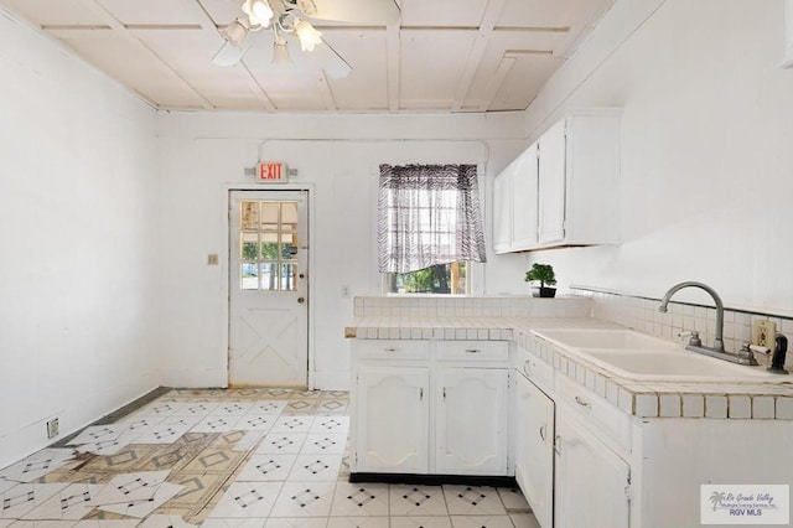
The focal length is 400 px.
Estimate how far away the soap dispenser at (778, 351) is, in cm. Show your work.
Endpoints: (778, 333), (778, 373)
Physical size: about 12.3 cm
Size in the image = 373 - 333 = 40 px
Distance from the camera = focal length * physical size / size in the image = 400 * 12.3 / 40 = 123.0 cm
